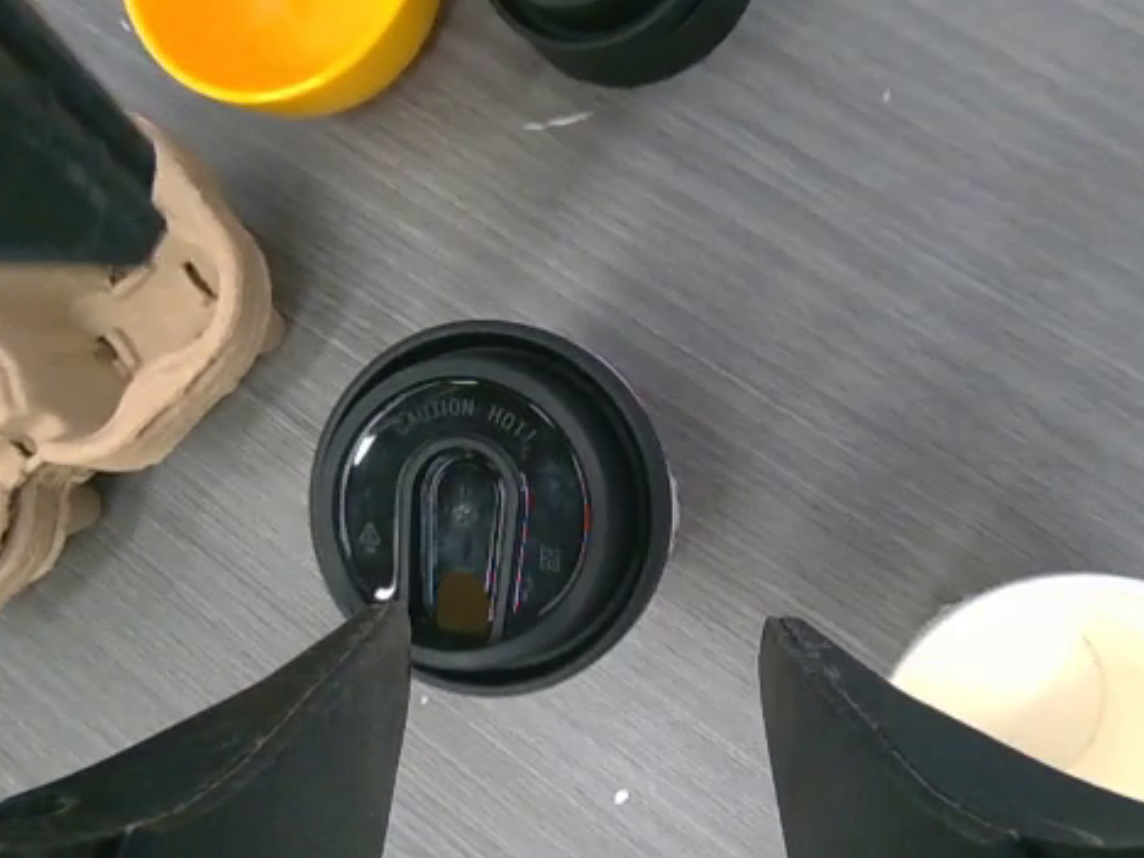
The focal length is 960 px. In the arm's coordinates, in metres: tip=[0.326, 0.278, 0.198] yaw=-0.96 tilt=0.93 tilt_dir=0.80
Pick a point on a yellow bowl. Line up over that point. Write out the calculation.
Yellow bowl: pixel (270, 23)
Where the gripper would land: (719, 593)
Error right in the image: about -0.157 m
Error up in the image: about 0.203 m
Image right, in the arm's axes = (cos(yaw), sin(yaw)) = (cos(-0.96), sin(-0.96)) = (0.574, -0.819)
Image up, in the arm's axes = (-sin(yaw), cos(yaw)) = (0.819, 0.574)
Move = error right * image right + error up * image up = -0.157 * (0.574, -0.819) + 0.203 * (0.819, 0.574) = (0.076, 0.245) m
New position = tip + move = (0.326, 0.278) + (0.076, 0.245) = (0.402, 0.523) m
Distance to move = sqrt(0.076^2 + 0.245^2) = 0.257 m
Lined up to begin with (within 0.02 m)? 0.257 >= 0.02, so no
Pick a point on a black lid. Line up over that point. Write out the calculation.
Black lid: pixel (487, 475)
Where the gripper would land: (719, 593)
Error right in the image: about -0.037 m
Error up in the image: about 0.031 m
Image right, in the arm's axes = (cos(yaw), sin(yaw)) = (cos(-0.96), sin(-0.96)) = (0.574, -0.819)
Image up, in the arm's axes = (-sin(yaw), cos(yaw)) = (0.819, 0.574)
Move = error right * image right + error up * image up = -0.037 * (0.574, -0.819) + 0.031 * (0.819, 0.574) = (0.004, 0.048) m
New position = tip + move = (0.326, 0.278) + (0.004, 0.048) = (0.330, 0.326) m
Distance to move = sqrt(0.004^2 + 0.048^2) = 0.048 m
Lined up to begin with (within 0.02 m)? 0.048 >= 0.02, so no
